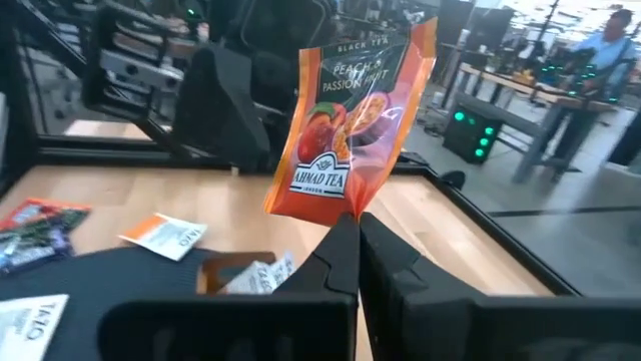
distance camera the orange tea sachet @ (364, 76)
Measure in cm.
12.4 centimetres

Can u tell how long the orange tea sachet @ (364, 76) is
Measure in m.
0.075 metres

